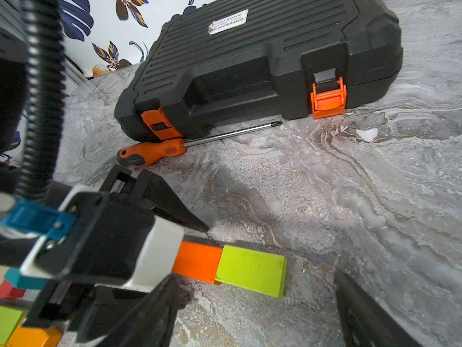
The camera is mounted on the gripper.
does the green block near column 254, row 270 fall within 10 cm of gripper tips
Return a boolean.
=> True
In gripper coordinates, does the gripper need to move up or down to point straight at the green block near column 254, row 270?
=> Down
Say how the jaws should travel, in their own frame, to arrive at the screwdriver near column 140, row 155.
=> 17.6 cm left, 2.1 cm down, 20.8 cm forward
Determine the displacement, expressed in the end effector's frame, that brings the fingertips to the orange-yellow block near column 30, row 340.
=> 24.3 cm left, 15.5 cm down, 4.9 cm forward
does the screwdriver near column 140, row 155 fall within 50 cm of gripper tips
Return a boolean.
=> True
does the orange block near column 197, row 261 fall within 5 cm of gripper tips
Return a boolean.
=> False
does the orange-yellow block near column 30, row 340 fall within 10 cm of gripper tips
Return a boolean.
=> False
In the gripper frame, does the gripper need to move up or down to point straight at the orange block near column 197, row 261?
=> Down
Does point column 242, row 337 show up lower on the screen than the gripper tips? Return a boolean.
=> True
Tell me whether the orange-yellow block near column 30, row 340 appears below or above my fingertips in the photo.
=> Below
